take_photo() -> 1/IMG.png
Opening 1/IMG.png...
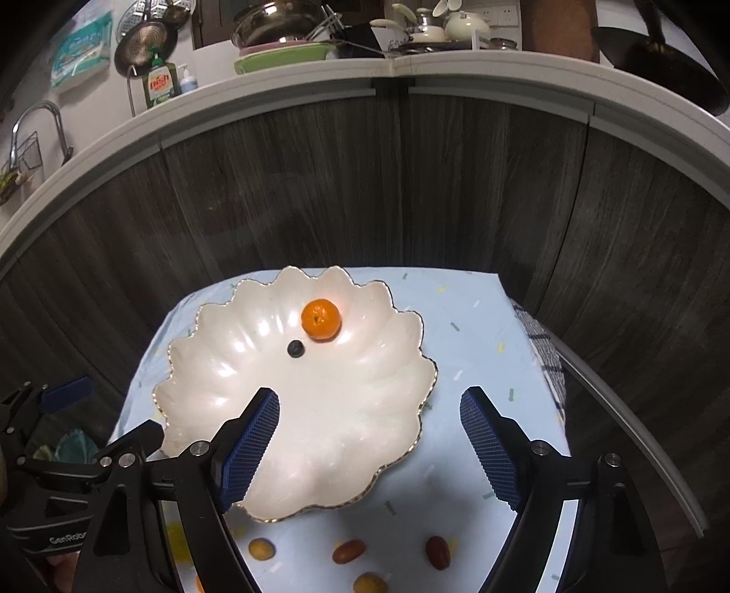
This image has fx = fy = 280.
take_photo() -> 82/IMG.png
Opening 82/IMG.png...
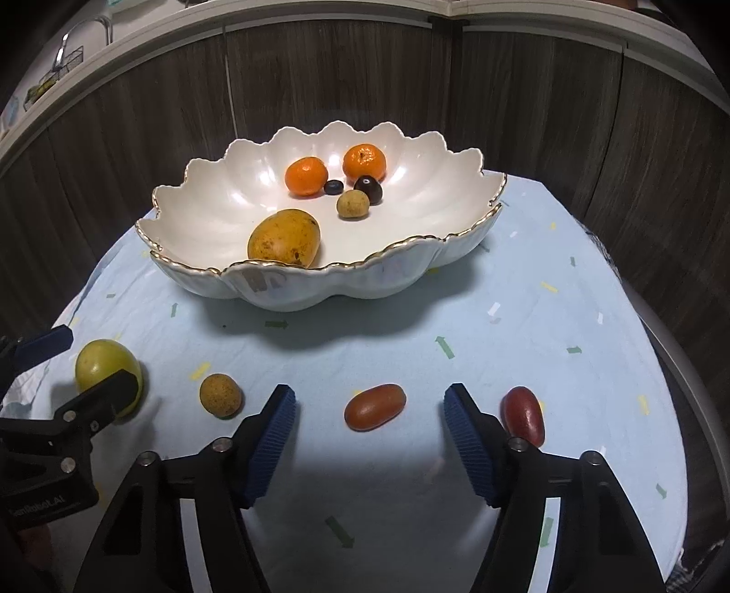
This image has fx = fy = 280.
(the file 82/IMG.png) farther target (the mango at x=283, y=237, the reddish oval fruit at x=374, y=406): the mango
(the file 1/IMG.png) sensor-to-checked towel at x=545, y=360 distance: 11.5 inches
